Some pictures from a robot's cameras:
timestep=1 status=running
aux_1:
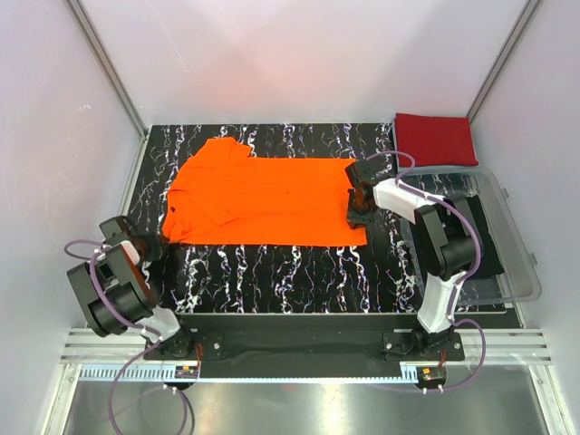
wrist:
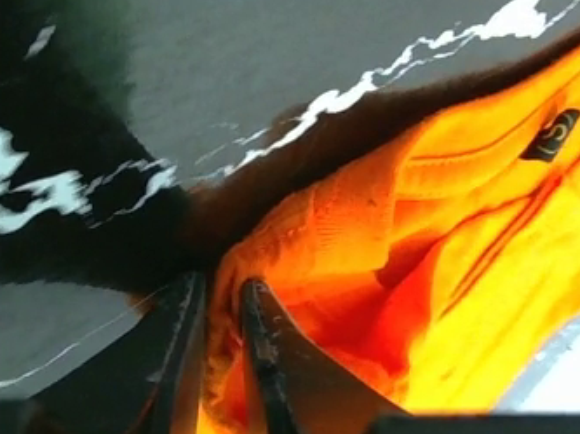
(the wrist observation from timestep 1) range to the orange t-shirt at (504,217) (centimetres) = 24.3
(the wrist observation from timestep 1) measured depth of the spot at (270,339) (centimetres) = 10.5
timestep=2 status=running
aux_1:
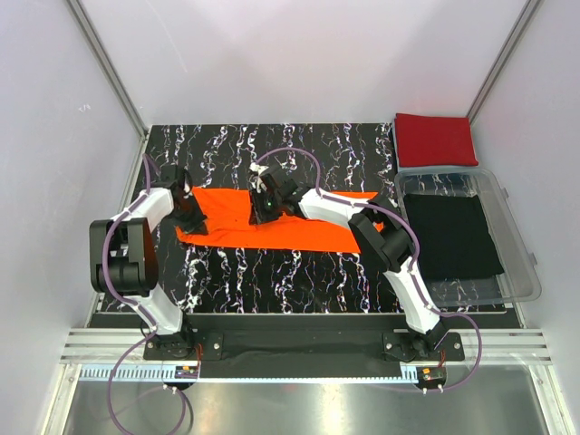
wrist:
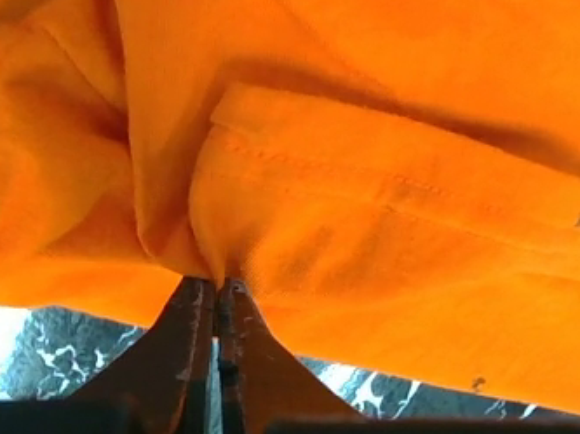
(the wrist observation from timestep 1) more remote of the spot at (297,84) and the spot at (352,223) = spot at (352,223)
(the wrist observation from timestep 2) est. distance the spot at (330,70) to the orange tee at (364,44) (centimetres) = 0.8
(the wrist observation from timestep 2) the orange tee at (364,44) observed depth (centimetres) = 13.4
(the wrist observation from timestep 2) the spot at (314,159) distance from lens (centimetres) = 14.0
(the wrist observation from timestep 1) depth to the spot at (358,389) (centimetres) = 8.8
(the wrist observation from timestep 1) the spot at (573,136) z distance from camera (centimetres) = 24.2
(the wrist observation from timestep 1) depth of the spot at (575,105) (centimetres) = 21.8
